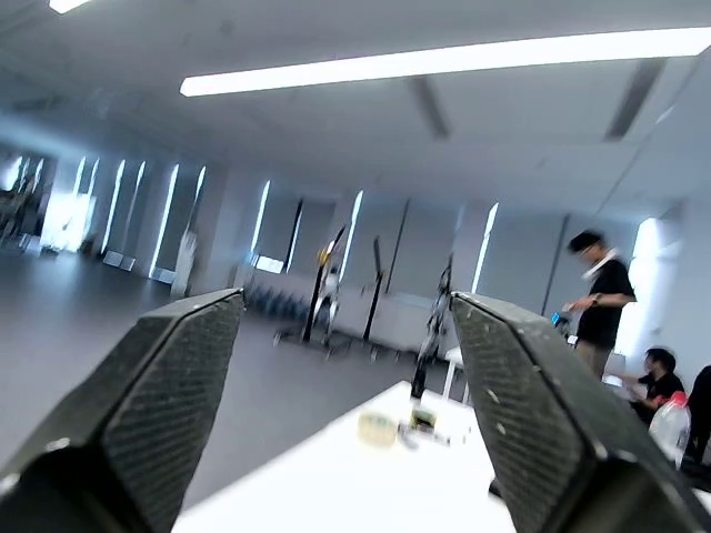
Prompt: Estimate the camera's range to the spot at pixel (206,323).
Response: 7.8 centimeters.

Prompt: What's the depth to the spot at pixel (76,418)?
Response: 4.9 centimeters.

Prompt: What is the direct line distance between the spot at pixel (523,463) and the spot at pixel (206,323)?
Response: 7.2 centimeters.

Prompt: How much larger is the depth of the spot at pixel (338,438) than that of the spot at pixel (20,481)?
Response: 70.6 centimeters.

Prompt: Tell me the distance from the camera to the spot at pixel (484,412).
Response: 7.8 centimeters.

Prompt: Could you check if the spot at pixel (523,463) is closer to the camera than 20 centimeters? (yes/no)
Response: Yes.

